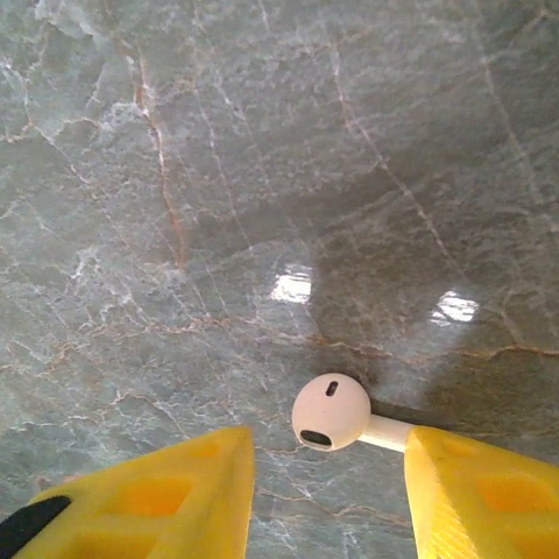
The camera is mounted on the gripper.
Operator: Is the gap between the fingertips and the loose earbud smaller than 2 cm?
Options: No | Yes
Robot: Yes
